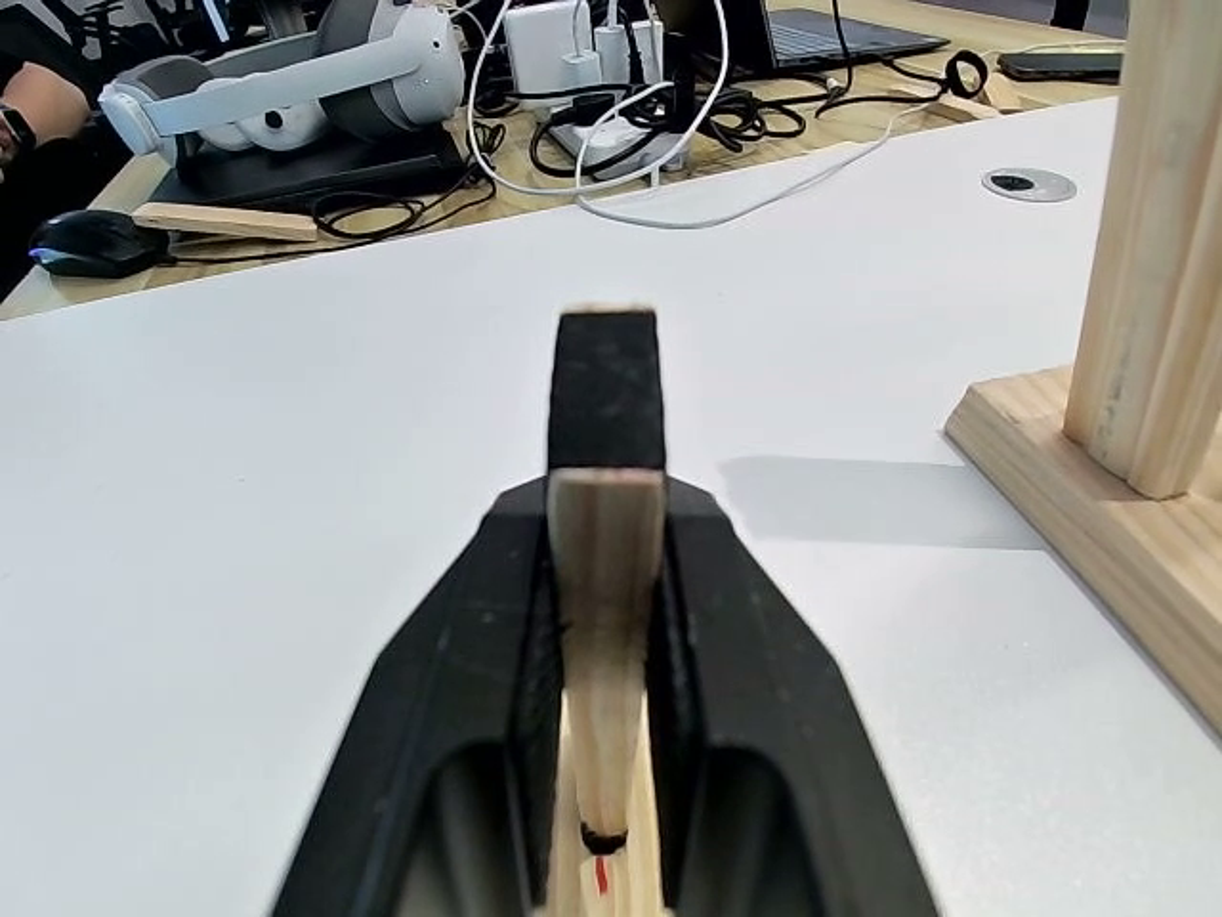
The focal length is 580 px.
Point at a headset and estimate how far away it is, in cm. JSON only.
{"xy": [379, 75], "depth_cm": 46.3}
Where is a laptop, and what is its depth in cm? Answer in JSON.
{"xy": [770, 39], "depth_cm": 66.4}
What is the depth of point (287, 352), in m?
0.34
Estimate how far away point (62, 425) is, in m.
0.30
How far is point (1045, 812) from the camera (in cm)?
15.1
